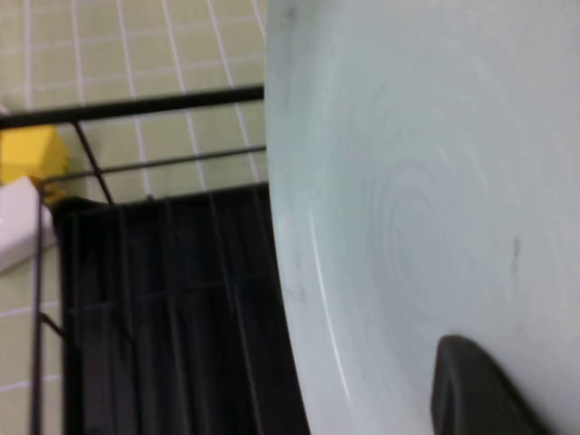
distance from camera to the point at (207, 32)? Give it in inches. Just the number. 18.4
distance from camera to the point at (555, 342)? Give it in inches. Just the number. 3.4
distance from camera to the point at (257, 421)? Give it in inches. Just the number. 12.4
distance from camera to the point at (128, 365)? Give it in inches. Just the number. 12.8
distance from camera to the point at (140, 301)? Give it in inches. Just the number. 13.5
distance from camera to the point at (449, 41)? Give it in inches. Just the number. 4.2
